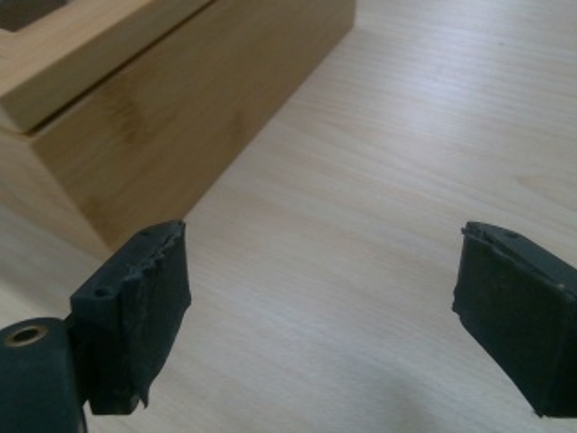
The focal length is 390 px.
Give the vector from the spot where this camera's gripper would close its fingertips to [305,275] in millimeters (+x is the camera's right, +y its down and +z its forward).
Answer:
(-1, 17, 48)

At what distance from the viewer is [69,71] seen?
0.351 feet

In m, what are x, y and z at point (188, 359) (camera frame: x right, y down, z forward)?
(-0.036, 0.052, 0.141)

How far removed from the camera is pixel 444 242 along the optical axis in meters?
0.166

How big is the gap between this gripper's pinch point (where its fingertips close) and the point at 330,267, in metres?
0.052

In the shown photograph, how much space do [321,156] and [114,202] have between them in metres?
0.103

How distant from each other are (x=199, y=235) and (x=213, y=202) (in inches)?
0.73

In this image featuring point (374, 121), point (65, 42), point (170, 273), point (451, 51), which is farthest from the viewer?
point (451, 51)

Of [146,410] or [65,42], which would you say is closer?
[65,42]

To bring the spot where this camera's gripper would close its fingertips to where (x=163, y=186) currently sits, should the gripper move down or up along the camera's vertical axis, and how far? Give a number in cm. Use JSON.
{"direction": "up", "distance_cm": 1.9}

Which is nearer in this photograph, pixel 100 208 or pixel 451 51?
pixel 100 208

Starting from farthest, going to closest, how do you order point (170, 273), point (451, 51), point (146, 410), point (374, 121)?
point (451, 51) > point (374, 121) > point (146, 410) > point (170, 273)

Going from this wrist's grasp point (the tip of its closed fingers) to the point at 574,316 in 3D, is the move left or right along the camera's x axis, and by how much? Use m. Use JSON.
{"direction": "right", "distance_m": 0.039}

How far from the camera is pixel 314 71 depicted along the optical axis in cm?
24.4

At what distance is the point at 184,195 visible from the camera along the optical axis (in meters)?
0.174

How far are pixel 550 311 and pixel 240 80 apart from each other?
15.2cm

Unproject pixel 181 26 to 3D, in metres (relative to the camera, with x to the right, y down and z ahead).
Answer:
(-0.038, -0.067, 0.136)

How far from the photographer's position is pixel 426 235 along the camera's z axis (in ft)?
0.553

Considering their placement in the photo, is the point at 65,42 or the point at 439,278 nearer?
the point at 65,42

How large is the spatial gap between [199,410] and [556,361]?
10.7 centimetres

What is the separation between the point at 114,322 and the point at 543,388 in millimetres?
75

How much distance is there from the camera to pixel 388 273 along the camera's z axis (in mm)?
159

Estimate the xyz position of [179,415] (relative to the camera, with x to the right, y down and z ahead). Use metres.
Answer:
(-0.036, 0.067, 0.130)

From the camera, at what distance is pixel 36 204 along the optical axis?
150 mm

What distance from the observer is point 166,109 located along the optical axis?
0.474 feet

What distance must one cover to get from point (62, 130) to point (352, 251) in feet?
0.373

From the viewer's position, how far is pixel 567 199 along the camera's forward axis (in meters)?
0.176
